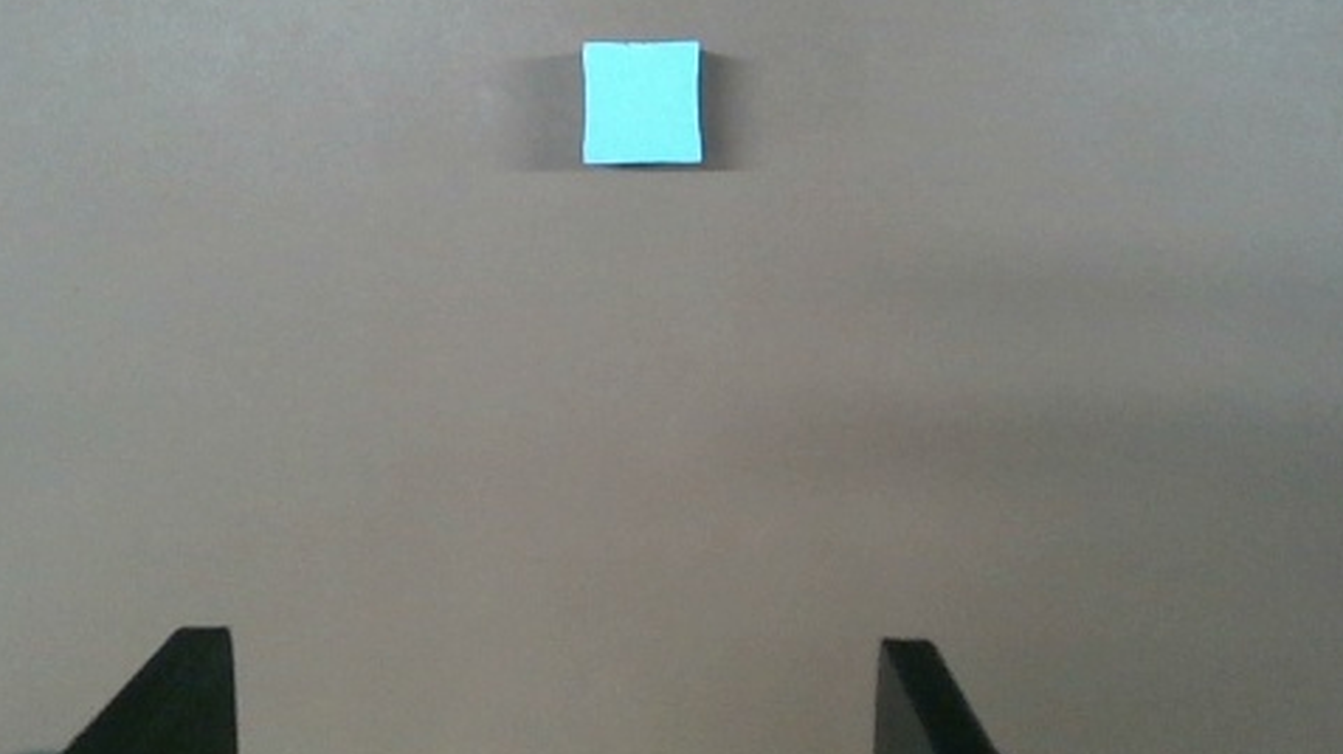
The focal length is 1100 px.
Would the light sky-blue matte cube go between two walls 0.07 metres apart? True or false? true
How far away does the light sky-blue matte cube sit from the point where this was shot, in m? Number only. 0.549
